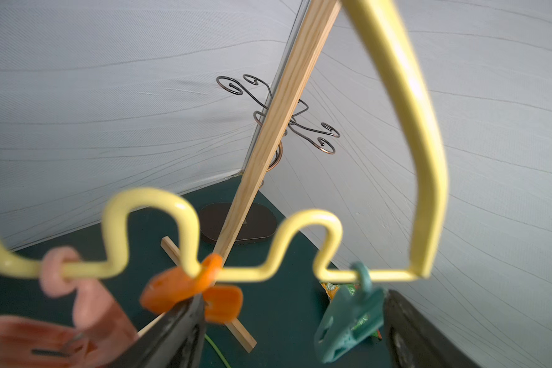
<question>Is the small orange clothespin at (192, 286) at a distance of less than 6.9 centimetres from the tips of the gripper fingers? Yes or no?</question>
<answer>yes</answer>
